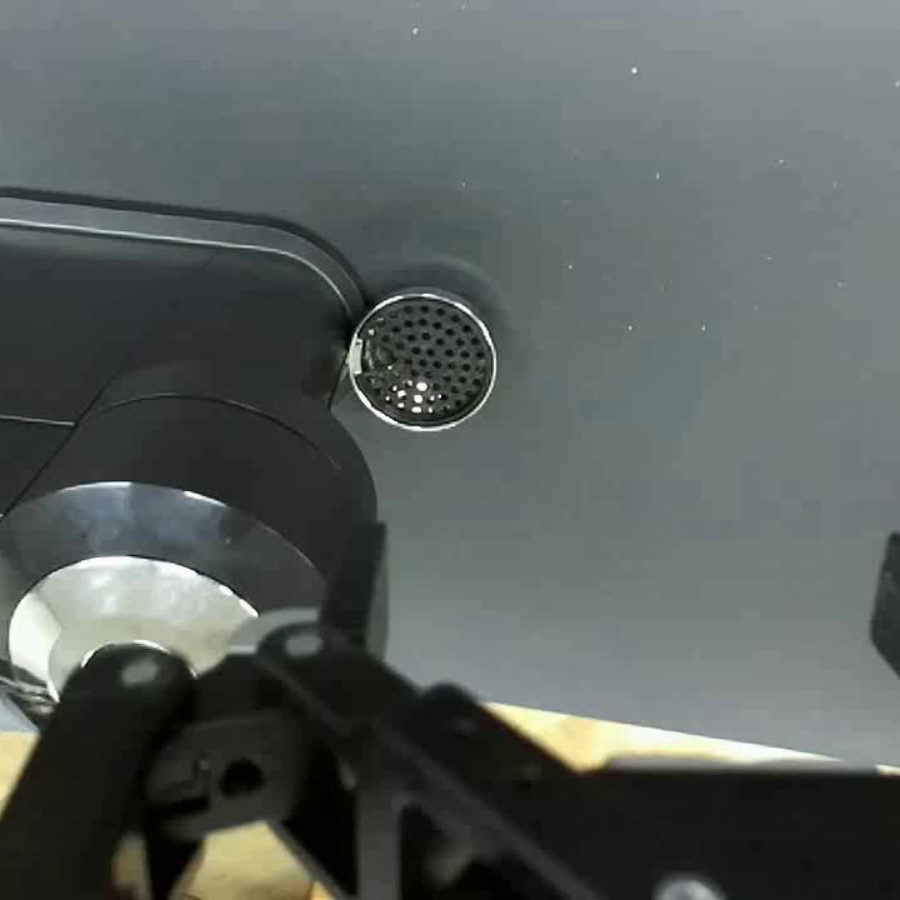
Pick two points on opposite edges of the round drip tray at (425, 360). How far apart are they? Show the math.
Physical size ≈ 8.6 cm
Opposite edges: (423, 293), (423, 428)
Apparent size = 428 − 293 = 135 px
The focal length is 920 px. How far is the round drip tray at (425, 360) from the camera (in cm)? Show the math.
Distance from the camera = focal length × physical size ÷ apparent size = 920 × 8.6 ÷ 135 = 58.6 cm
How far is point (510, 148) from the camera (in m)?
0.51
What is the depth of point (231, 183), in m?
0.53
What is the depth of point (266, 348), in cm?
46.9
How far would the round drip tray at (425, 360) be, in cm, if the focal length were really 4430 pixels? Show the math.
Distance from the camera = focal length × physical size ÷ apparent size = 4430 × 8.6 ÷ 135 = 282.2 cm
